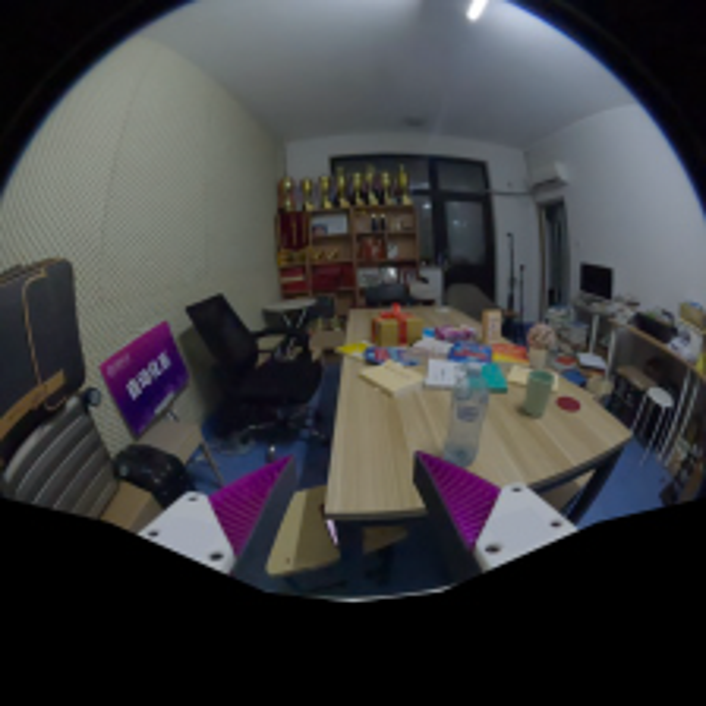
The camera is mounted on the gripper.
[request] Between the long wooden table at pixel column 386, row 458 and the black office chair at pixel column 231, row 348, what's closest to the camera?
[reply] The long wooden table.
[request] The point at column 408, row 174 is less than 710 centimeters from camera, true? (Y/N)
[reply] Y.
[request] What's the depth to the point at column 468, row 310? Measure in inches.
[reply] Roughly 119.6 inches.
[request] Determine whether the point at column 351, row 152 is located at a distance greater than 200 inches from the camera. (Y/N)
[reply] N.
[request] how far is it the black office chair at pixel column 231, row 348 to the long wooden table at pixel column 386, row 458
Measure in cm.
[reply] Roughly 135.9 centimeters.
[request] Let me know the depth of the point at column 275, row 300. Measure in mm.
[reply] Roughly 3461 millimeters.
